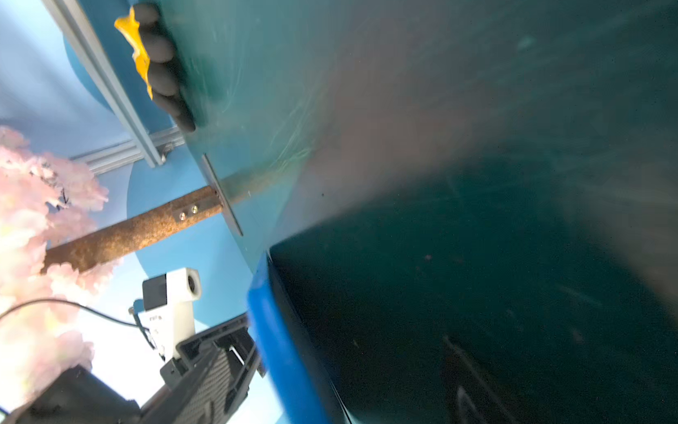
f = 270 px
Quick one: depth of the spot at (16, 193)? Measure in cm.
25.8 cm
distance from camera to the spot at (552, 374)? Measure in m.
0.067 m
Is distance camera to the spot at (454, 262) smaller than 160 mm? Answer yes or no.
Yes
